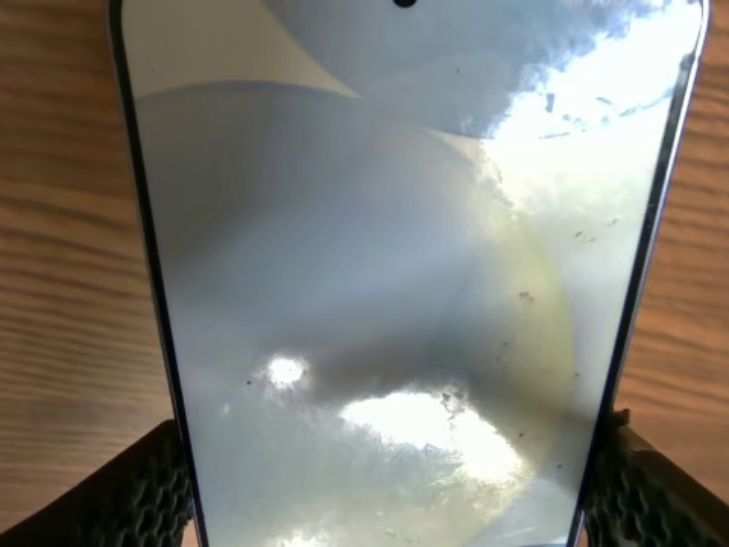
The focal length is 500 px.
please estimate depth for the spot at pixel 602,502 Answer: About 9.5 centimetres.
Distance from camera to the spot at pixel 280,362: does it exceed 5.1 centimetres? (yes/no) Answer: Yes
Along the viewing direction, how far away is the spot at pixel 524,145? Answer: 6.7 centimetres or so.
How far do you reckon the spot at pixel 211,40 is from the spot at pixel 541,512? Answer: About 9.4 centimetres.
